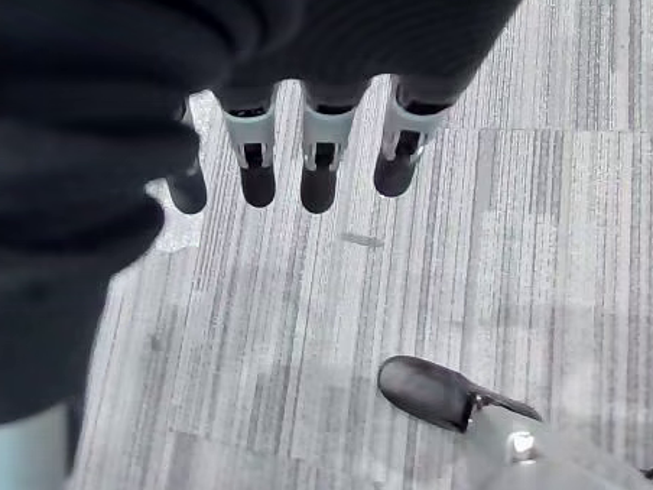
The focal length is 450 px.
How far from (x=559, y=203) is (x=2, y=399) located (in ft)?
2.191

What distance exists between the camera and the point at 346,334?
62.3 centimetres

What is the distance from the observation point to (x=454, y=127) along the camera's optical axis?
0.661 m

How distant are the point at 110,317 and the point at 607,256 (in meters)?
0.696

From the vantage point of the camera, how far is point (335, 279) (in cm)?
63.2

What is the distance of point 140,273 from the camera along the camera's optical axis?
694 mm

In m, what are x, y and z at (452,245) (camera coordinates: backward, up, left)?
(-0.628, 0.000, -0.162)

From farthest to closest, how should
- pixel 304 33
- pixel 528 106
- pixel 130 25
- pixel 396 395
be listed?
pixel 528 106 → pixel 396 395 → pixel 304 33 → pixel 130 25

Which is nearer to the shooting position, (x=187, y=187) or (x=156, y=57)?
(x=156, y=57)

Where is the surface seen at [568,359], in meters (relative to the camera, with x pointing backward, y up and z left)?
(-0.596, -0.135, -0.283)

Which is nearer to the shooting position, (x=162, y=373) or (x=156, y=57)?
(x=156, y=57)

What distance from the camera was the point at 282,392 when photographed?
0.629 meters

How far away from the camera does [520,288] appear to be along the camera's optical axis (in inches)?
24.21

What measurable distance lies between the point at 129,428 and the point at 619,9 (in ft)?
2.965

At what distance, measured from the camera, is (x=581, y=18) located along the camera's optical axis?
66.5 centimetres

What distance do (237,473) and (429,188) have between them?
1.546ft

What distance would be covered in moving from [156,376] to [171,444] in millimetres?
99

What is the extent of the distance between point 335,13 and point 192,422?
2.210ft

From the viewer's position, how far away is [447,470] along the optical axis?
0.586 m

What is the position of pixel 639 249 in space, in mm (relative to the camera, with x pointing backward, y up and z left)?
(-611, -4, -371)

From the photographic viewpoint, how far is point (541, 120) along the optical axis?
64.8 centimetres

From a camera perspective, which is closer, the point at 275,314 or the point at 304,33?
the point at 304,33

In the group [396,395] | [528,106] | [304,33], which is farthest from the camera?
[528,106]
